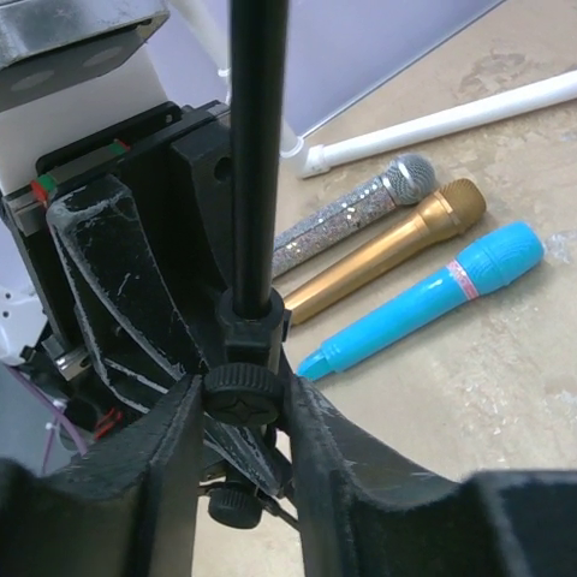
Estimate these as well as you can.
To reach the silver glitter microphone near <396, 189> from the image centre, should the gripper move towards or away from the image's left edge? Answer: away from
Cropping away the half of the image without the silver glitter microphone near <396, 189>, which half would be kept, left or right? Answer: right
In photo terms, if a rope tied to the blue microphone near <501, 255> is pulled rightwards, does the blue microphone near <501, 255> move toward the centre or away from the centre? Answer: away from the centre
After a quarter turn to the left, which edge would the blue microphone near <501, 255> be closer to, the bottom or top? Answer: top
